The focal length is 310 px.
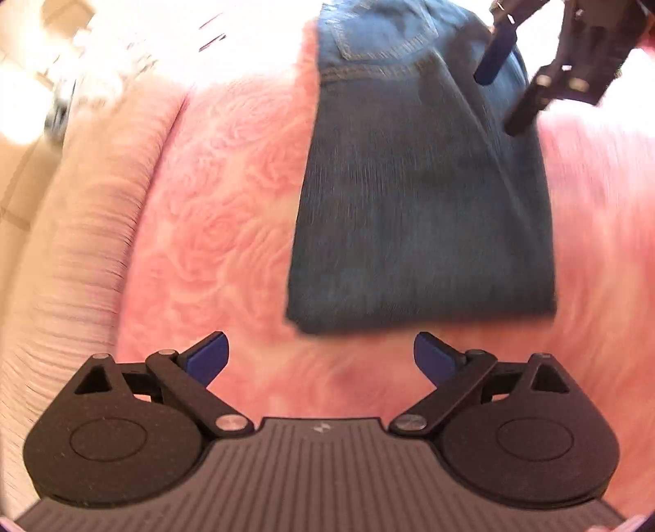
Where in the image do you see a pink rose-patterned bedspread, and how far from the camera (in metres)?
[213, 229], 0.338 metres

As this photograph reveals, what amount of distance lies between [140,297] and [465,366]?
410mm

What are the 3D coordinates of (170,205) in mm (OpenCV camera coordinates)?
(-228, -92, 403)

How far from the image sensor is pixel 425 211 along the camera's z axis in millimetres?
230

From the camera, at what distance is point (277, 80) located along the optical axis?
1.323 ft

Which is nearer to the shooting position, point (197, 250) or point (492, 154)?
point (492, 154)

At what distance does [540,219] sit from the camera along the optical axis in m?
0.18

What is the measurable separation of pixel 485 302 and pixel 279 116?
0.33 m

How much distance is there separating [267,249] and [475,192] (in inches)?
7.68

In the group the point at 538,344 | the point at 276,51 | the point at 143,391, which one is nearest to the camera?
the point at 143,391

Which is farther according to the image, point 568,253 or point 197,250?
point 197,250

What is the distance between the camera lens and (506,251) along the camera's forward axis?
0.627 feet

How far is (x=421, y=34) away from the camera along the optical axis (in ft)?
0.95

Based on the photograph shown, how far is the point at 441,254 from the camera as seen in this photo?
214 millimetres

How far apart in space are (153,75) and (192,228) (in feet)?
1.38

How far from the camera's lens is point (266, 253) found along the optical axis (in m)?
0.29

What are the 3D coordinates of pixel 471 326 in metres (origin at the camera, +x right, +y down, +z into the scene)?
(0.100, 0.040, 0.187)

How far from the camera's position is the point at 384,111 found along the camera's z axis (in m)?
0.28
